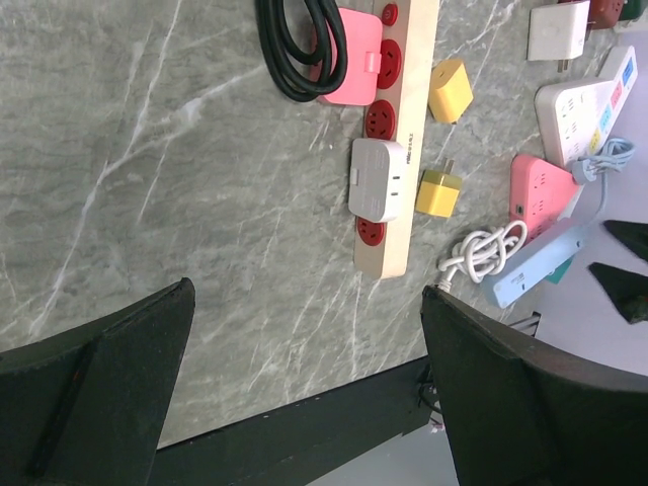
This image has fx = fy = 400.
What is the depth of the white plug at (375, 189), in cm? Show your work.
Physical size: about 6.4 cm
Endpoints: (373, 221), (380, 140)
Size in pixels = sqrt((380 - 373)^2 + (221 - 140)^2) = 81 px
Depth = focal length * physical size / size in pixels = 400 * 6.4 / 81 = 31.6 cm
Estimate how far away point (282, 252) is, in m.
0.335
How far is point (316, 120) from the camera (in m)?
0.316
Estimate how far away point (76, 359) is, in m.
0.079
